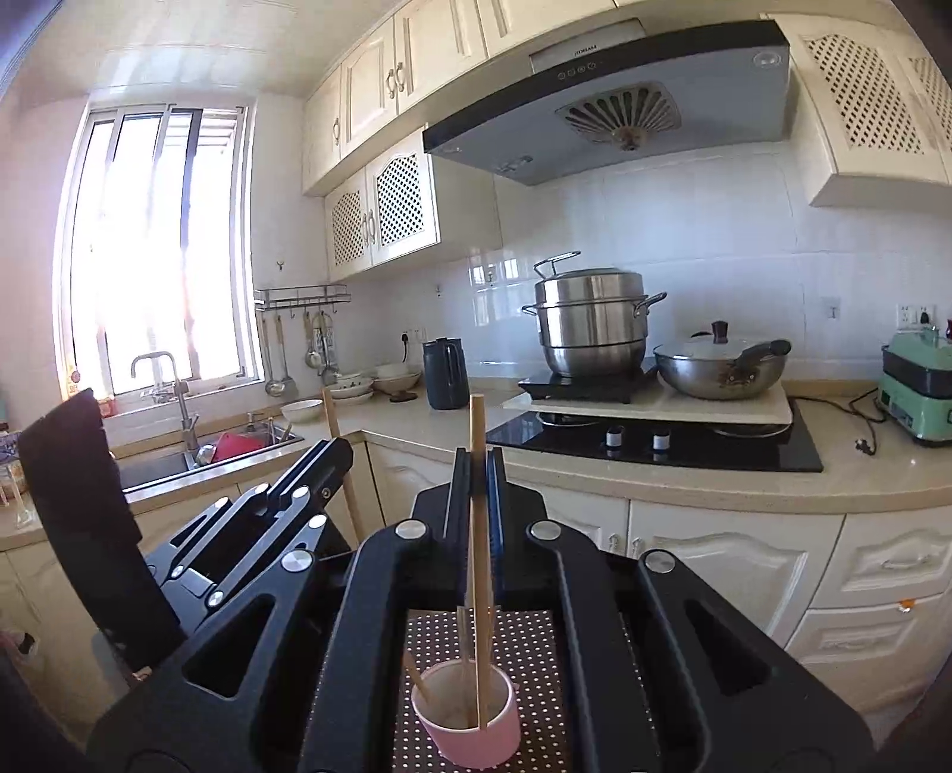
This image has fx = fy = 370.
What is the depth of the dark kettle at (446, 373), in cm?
126.9
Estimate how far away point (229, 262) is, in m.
1.292
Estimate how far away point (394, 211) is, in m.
1.226
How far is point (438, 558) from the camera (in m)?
0.074
